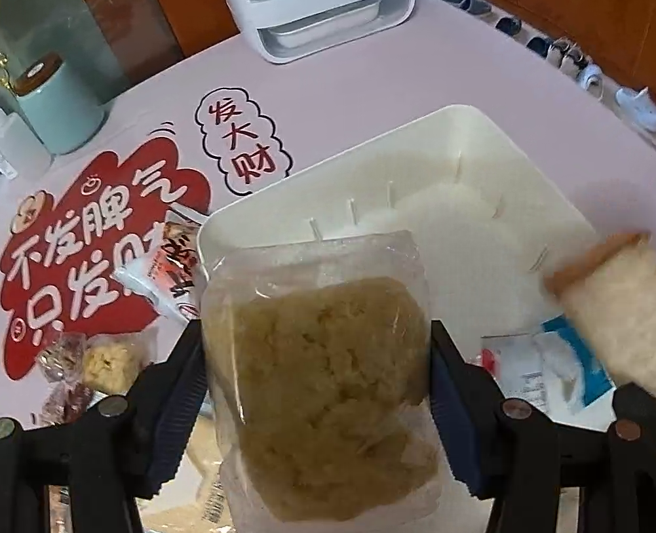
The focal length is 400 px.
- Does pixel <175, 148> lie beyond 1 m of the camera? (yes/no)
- No.
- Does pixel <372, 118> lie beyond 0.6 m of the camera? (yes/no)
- No.
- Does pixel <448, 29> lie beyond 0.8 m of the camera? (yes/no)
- No.
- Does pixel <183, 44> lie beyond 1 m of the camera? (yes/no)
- No.
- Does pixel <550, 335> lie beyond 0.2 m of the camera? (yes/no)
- Yes.
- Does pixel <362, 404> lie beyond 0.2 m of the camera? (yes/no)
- No.
